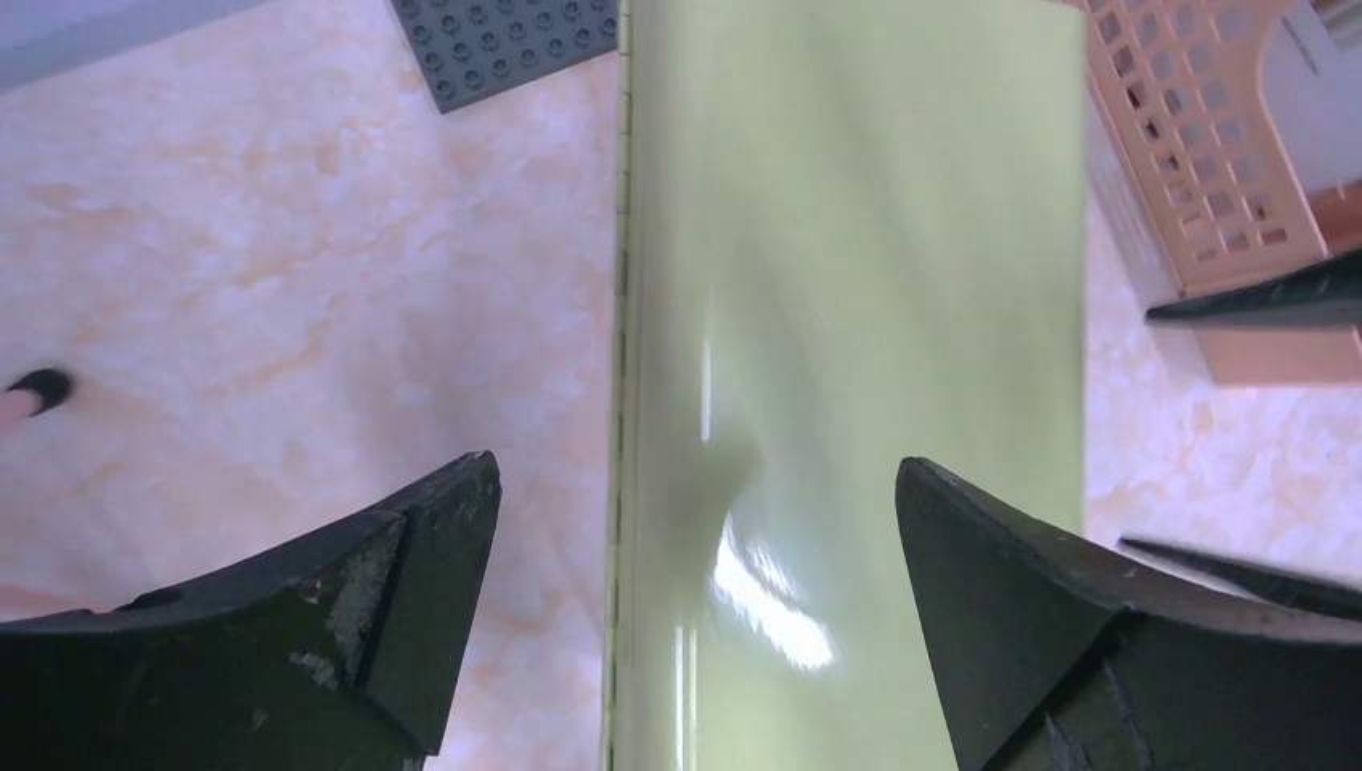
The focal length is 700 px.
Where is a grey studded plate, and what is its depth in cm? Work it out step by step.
Pixel: (489, 44)
Edge pixels: (416, 56), (596, 56)
Apparent size = 596 − 416 = 180 px
True size ≈ 9.6 cm
Depth = focal length × true size / apparent size = 700 × 9.6 / 180 = 37.3 cm
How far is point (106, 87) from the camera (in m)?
0.361
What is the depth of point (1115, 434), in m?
0.416
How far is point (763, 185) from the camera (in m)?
0.199
